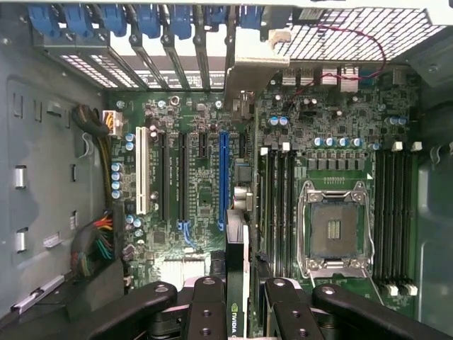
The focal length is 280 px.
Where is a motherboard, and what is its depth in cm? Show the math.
Pixel: (320, 150)
Edge pixels: (113, 197), (413, 194)
Apparent size = √((413 − 113)² + (197 − 194)²) = 300 px
True size ≈ 31.0 cm
Distance = focal length × true size / apparent size = 280 × 31.0 / 300 = 28.9 cm
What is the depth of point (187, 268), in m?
0.29
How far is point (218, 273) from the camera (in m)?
0.12
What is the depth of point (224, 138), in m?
0.28
